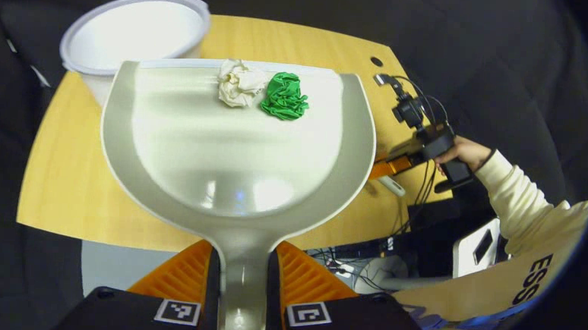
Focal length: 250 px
Would you say the point at x=315, y=169 is behind the point at x=211, y=236, depth-wise, from the camera's view? (yes/no)
yes

Would you say the counter at x=74, y=198 is behind the white wad at x=239, y=83, depth-wise, from the camera's view? (yes/no)
yes

Would you say the green wad at x=285, y=96 is behind the point at x=390, y=21, depth-wise, from the camera's view? (yes/no)
no

Would you say the point at x=358, y=240 is behind the point at x=351, y=190, depth-wise, from the camera's view? (yes/no)
yes

Would you say the point at x=190, y=305 is behind the dustpan at x=241, y=152, depth-wise, from the camera's view? (yes/no)
no

distance camera the point at x=172, y=161
[millimetres] Roughly is fine.
145

Kindly provide the distance between the white wad at x=239, y=83 and the counter at x=74, y=198. [millimetres] Roughly is fine.
421

